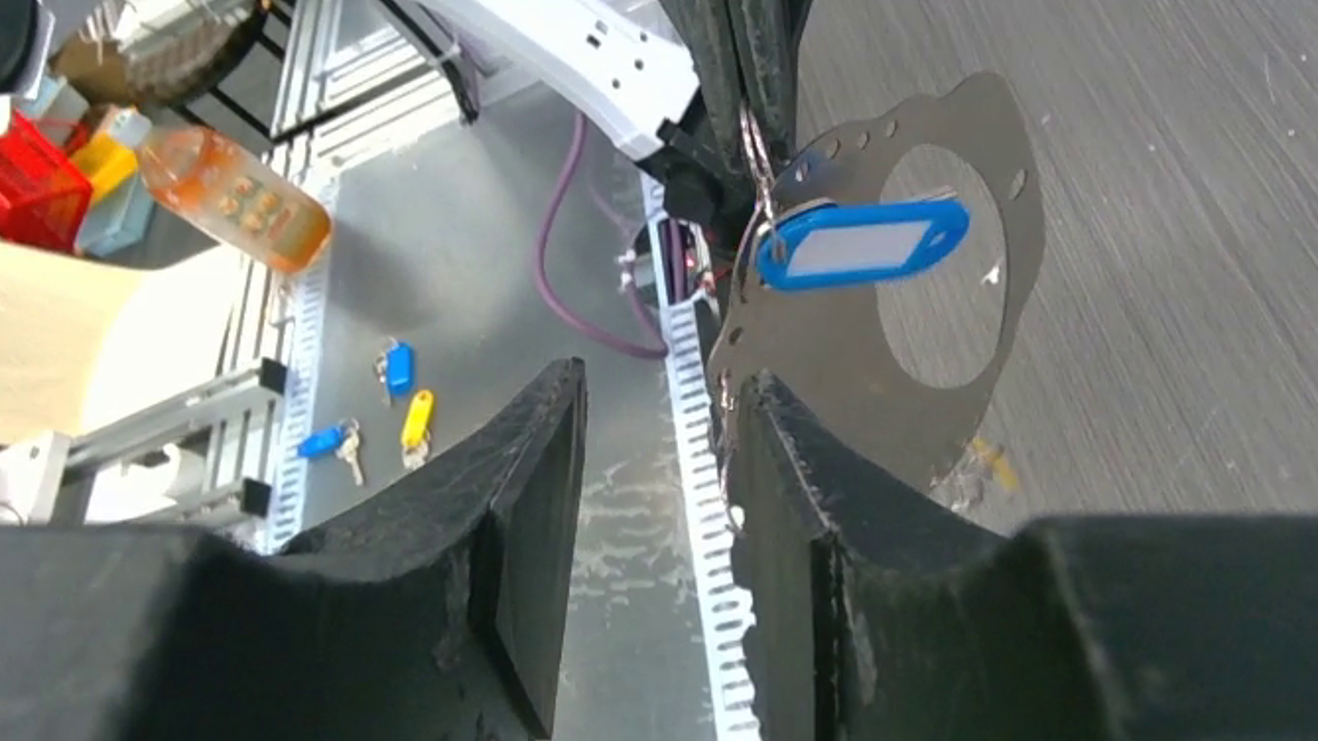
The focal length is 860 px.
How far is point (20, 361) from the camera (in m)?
1.499
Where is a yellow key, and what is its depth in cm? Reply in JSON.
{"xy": [416, 430], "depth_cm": 67.0}
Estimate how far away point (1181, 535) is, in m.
0.034
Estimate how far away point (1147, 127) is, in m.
0.538
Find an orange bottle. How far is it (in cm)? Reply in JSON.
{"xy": [213, 184], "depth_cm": 73.1}
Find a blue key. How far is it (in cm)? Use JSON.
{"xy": [844, 257], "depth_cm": 17.0}
